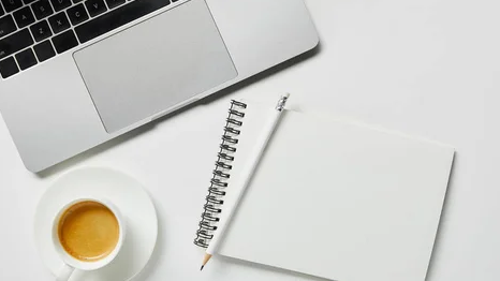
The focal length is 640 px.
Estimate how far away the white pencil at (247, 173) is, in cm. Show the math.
Opposite edges: (287, 93), (200, 269)
Real size parallel to the image plane ~ 22.6 cm
Size in the image = sqrt((287 - 200)**2 + (269 - 93)**2) = 196 px
Distance = focal length * real size / size in the image = 640 * 22.6 / 196 = 73.8 cm
